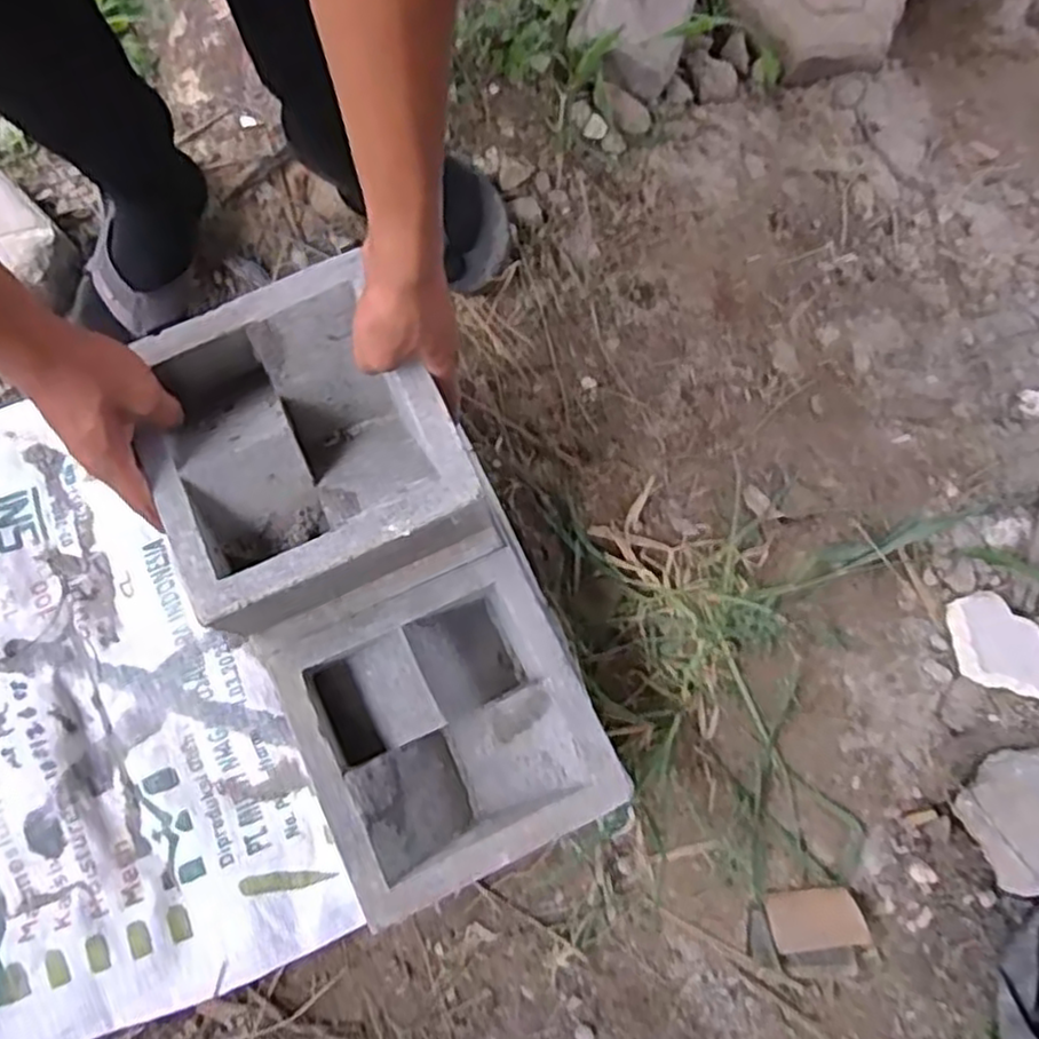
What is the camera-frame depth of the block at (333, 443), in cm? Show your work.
Edges: (158, 512), (435, 386)
True span parallel to the image plane ≈ 20.9 cm
Span in pixels = √((435 − 158)² + (512 − 386)²) = 304 px
Focal length ≈ 800 px
Distance = focal length × true span / span in pixels = 800 × 20.9 / 304 = 55.0 cm
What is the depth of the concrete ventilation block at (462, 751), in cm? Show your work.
Edges: (374, 580), (509, 866)
True span parallel to the image plane ≈ 23.9 cm
Span in pixels = √((509 − 374)² + (866 − 580)²) = 316 px
Distance = focal length × true span / span in pixels = 800 × 23.9 / 316 = 60.5 cm
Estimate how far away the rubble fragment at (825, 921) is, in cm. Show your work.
Edges: (768, 925), (863, 915)
True span parallel to the image plane ≈ 7.4 cm
Span in pixels = √((863 − 768)² + (925 − 915)²) = 96 px
Distance = focal length × true span / span in pixels = 800 × 7.4 / 96 = 61.7 cm
